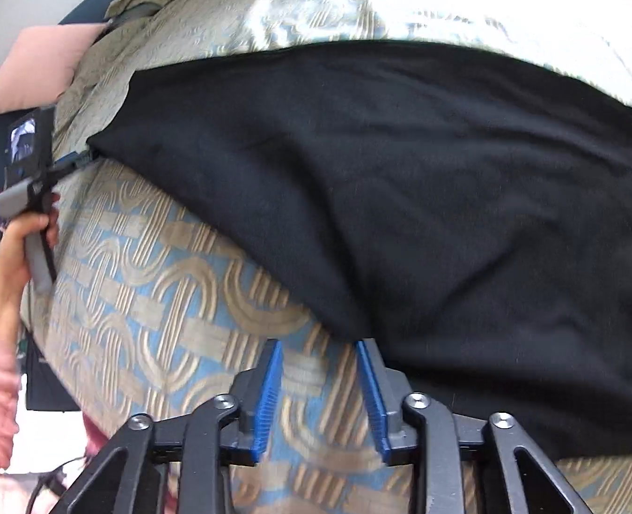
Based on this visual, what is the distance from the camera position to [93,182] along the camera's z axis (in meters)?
0.28

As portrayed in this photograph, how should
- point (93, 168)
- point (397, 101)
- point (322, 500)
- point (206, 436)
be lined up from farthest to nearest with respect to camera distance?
point (93, 168), point (397, 101), point (322, 500), point (206, 436)

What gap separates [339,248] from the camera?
0.14 m

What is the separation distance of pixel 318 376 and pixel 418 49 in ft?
0.78

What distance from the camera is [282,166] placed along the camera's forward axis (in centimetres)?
17.0

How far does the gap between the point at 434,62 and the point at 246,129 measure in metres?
0.15

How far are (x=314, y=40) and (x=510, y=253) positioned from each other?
0.26 metres

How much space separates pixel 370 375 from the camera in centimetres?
9.2

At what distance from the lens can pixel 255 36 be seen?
0.27 m

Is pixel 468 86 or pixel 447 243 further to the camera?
pixel 468 86

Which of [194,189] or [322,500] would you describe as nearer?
[322,500]

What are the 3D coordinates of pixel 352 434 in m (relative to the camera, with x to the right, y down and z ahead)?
(0.017, 0.080, 0.112)

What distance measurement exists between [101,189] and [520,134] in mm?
396

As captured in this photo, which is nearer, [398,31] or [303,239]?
[303,239]

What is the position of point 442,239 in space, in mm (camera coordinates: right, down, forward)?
(62, -9, 132)

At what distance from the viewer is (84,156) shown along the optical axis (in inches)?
11.57

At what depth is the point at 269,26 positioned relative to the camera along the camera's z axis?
27.3 centimetres

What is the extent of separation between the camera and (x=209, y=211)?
174 mm

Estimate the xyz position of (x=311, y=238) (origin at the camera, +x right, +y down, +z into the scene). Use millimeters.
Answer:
(-3, -9, 150)

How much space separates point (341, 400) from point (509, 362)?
0.265 feet

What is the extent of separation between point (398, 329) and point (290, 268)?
0.202ft

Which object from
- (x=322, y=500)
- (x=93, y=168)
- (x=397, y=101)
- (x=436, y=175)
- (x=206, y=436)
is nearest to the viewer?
(x=206, y=436)

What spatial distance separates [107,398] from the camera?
0.533 ft
